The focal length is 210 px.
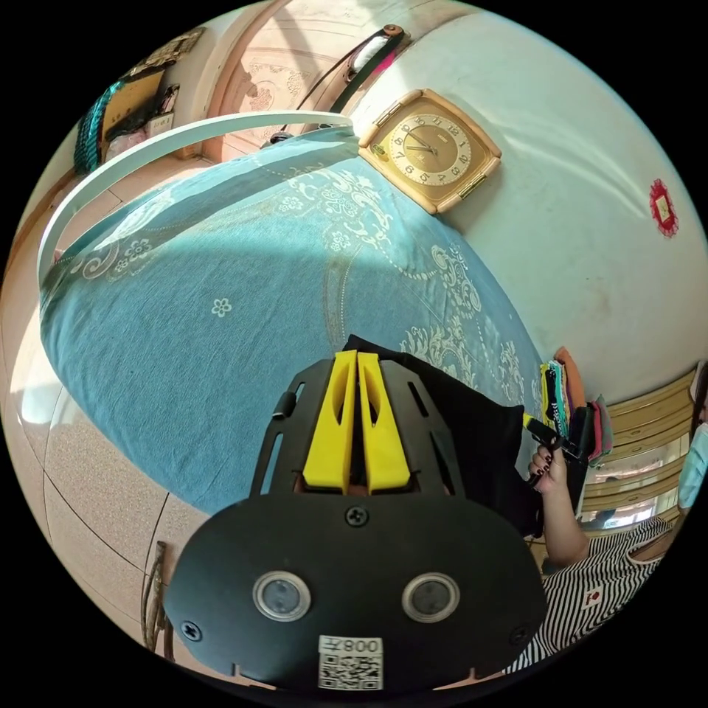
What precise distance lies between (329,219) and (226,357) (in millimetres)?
333

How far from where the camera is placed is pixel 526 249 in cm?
65.0

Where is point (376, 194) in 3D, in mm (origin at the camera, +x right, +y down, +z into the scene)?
(55, -482, 486)

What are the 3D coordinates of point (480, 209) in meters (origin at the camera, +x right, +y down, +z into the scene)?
(0.503, -0.618, 0.624)

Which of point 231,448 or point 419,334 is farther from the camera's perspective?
point 419,334

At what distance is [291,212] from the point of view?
0.316m

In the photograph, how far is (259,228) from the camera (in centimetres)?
27.4

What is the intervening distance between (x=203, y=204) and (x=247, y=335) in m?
0.254

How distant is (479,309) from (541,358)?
0.859 meters

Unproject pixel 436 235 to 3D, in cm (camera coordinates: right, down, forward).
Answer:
(26.9, -42.4, 59.9)

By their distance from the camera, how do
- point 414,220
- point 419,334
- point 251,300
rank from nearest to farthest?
point 251,300
point 419,334
point 414,220

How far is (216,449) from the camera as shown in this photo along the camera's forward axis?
0.602 feet

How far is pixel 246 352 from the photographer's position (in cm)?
23.0

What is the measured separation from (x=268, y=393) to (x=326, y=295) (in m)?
0.172

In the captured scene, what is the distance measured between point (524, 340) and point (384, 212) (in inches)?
35.41

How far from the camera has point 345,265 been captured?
352 mm

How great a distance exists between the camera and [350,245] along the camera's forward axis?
373 mm

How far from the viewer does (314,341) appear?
0.933 feet

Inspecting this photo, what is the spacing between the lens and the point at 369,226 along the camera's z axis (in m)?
0.423

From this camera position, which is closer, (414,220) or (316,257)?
(316,257)

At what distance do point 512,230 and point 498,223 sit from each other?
0.217 feet

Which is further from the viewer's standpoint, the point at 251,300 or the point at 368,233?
the point at 368,233

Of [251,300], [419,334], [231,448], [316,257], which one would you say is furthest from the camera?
[419,334]
